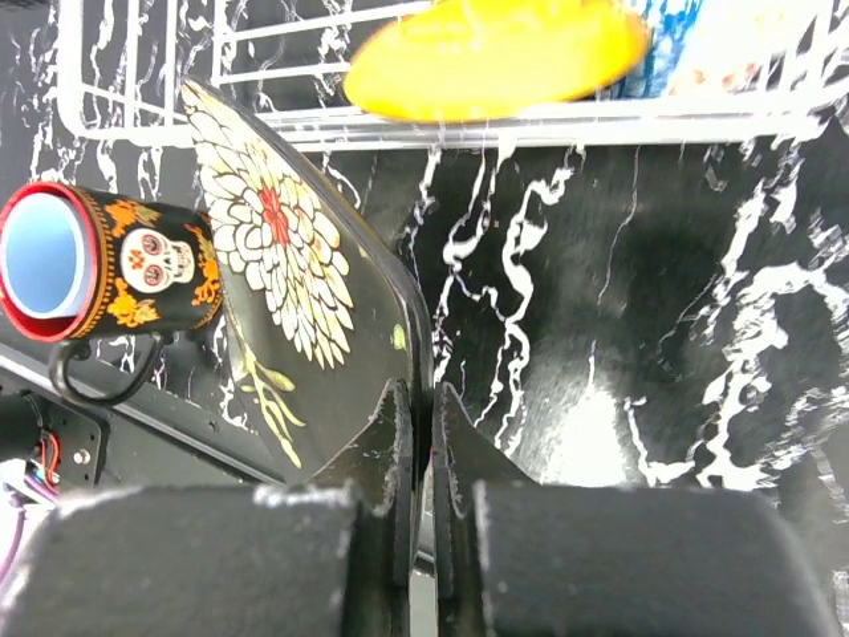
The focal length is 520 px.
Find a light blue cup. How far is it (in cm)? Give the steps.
Position in the image: (45, 268)
Opposite edges: (39, 192), (51, 318)
Span in pixels = √((51 - 39)² + (318 - 192)²) = 127 px
Physical span ≈ 8.1 cm
Distance from the camera = focal length × physical span / span in pixels = 520 × 8.1 / 127 = 33.2 cm
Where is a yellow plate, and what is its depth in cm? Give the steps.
Position in the image: (467, 60)
Opposite edges: (353, 61), (637, 61)
Span in pixels = 637 - 353 = 284 px
Physical span ≈ 13.1 cm
Distance from the camera = focal length × physical span / span in pixels = 520 × 13.1 / 284 = 24.0 cm
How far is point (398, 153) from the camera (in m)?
0.355
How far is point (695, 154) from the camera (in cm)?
28.8
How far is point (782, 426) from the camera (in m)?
0.279
